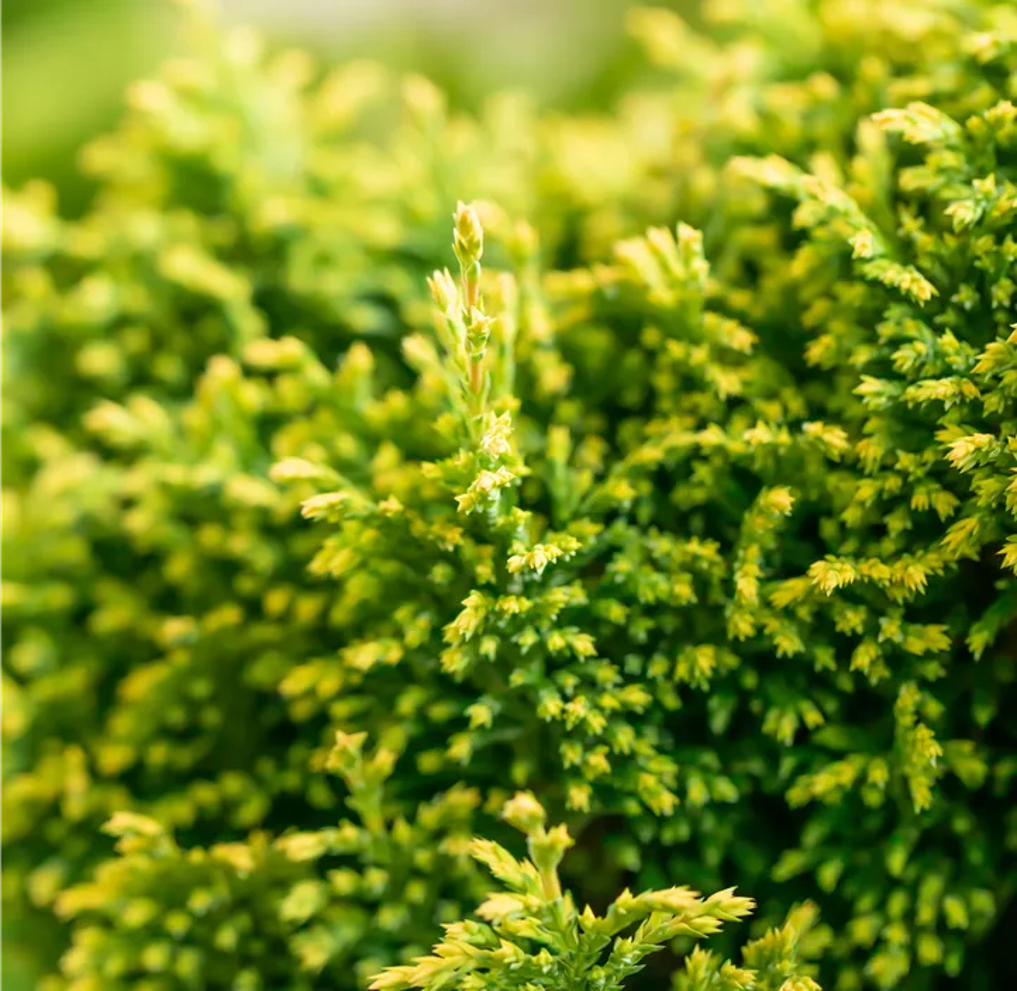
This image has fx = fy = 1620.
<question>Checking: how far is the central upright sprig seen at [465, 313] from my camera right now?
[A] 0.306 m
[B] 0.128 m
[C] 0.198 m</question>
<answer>[C] 0.198 m</answer>
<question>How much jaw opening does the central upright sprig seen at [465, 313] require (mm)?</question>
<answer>6 mm.</answer>
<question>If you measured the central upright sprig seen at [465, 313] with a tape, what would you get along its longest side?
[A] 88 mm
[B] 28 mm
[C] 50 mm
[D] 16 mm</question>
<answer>[B] 28 mm</answer>
